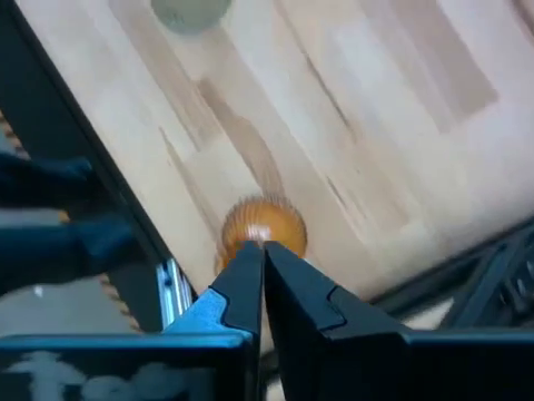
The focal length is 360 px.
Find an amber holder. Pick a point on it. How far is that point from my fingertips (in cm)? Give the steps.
Where the fingertips would meet: at (268, 260), depth ≈ 10.9 cm
Amber holder: at (263, 227), depth ≈ 28.4 cm
Forward = object depth − fingertip depth = 28.4 − 10.9 = 17.5 cm
Right of the fingertips ≈ 1.3 cm
Down from the fingertips ≈ 0.5 cm
Total distance = √(forward² + right² + down²) = √(17.5² + 1.3² + 0.5²) = 17.6 cm
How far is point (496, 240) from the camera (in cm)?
26.5
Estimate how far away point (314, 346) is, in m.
0.065
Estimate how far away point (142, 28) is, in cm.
30.0
